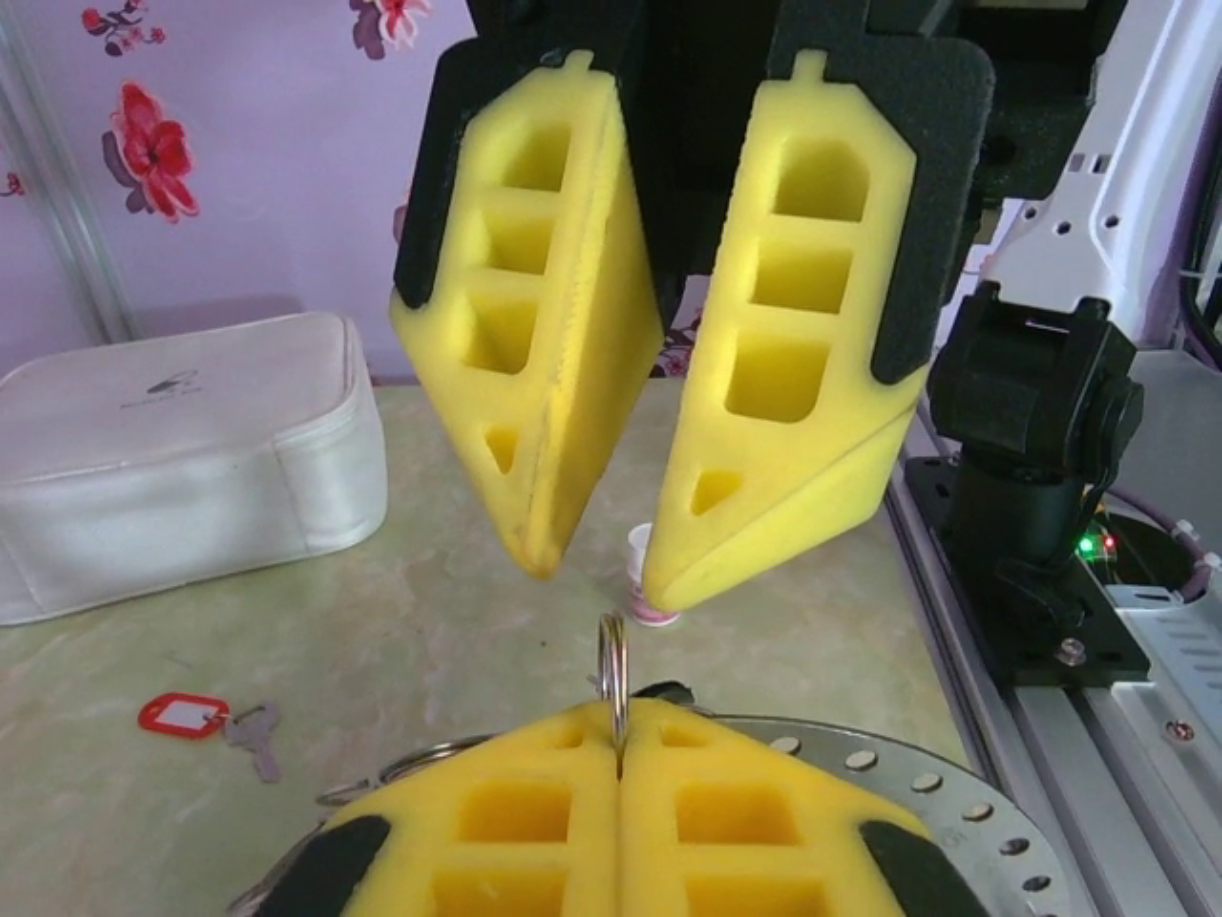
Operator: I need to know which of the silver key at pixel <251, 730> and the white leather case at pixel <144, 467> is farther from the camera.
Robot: the white leather case
